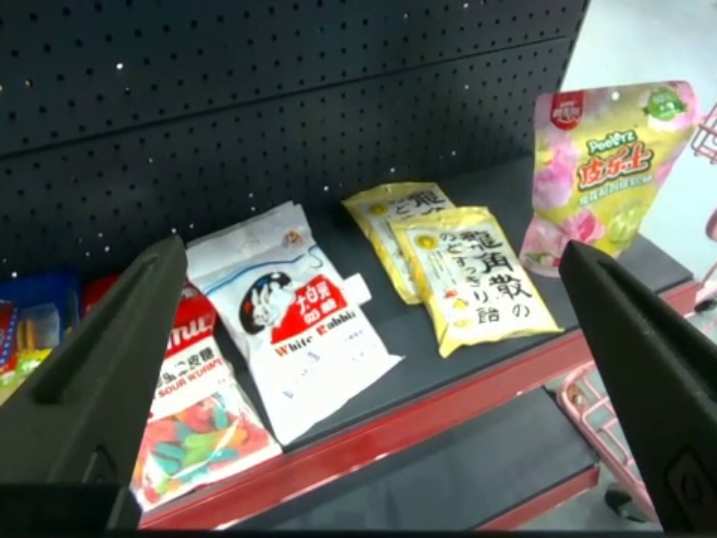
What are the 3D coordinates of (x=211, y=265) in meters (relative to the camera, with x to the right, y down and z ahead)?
(-0.152, -0.003, 0.498)

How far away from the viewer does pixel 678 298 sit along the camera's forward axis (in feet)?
1.88

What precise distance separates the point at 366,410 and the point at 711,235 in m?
0.77

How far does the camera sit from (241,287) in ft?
1.58

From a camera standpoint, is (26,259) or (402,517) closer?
(26,259)

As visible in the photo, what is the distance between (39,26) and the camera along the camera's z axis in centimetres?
39.3

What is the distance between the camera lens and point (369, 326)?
0.49 meters

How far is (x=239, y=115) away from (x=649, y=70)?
2614 millimetres

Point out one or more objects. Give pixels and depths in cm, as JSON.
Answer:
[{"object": "white snack bag", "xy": [296, 336], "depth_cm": 46.2}]

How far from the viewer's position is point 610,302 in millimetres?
108

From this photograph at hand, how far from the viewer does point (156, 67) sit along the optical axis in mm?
451

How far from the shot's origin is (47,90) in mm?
423

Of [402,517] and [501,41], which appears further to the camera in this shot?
[402,517]

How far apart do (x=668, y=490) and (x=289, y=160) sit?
1.758 feet

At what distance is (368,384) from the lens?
0.47m

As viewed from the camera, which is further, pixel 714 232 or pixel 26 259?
pixel 714 232

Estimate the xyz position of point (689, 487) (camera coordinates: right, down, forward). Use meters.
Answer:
(0.055, 0.037, 0.083)

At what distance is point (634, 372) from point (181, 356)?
39.5 centimetres
